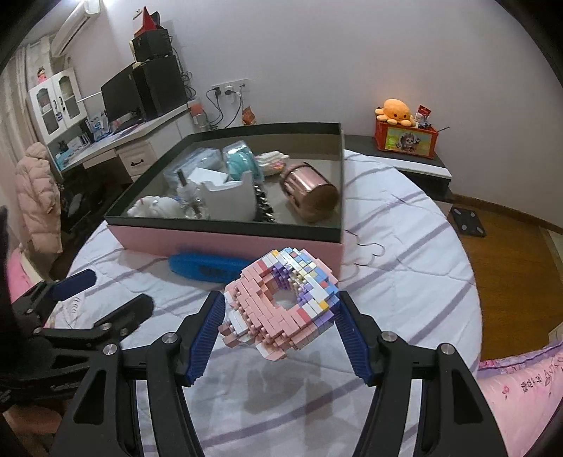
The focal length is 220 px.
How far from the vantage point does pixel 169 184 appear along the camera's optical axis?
32.1 cm

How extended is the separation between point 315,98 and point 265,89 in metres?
0.293

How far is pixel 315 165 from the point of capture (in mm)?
307

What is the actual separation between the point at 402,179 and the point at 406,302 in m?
0.192

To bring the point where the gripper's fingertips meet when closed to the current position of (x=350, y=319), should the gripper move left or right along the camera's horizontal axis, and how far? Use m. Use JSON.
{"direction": "right", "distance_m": 0.030}

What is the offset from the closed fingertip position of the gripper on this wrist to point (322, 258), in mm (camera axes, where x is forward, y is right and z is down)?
(36, 34, -23)

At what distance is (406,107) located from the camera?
2.508 ft

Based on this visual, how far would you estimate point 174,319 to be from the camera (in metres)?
0.173

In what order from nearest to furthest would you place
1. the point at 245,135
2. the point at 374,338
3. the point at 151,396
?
1. the point at 151,396
2. the point at 374,338
3. the point at 245,135

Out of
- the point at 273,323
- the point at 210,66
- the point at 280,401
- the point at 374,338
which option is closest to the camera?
the point at 374,338

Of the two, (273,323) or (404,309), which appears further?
(404,309)

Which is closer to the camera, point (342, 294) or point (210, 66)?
point (342, 294)

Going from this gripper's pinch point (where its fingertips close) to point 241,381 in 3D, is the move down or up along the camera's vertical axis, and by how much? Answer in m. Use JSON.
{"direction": "down", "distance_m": 0.065}

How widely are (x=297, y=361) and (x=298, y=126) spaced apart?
12.46 inches

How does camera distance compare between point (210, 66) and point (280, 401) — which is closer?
point (280, 401)

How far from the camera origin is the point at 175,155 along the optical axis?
0.332 meters

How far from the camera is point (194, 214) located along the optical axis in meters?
0.231

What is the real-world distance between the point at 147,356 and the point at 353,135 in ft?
4.425

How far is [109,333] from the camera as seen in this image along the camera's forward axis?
0.087 meters

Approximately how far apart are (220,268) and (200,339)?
0.369 ft

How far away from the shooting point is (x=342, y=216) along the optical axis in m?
0.148

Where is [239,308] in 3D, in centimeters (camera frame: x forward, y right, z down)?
(10.2, -1.9, 3.3)

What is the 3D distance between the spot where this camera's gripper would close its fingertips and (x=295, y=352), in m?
0.048

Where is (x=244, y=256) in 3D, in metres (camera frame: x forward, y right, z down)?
(0.184, -0.028, 0.013)

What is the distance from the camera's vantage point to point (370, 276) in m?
0.175

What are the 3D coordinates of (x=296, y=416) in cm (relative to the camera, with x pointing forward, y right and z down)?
(10.9, 1.3, 11.6)

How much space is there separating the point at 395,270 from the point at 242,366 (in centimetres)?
15.2
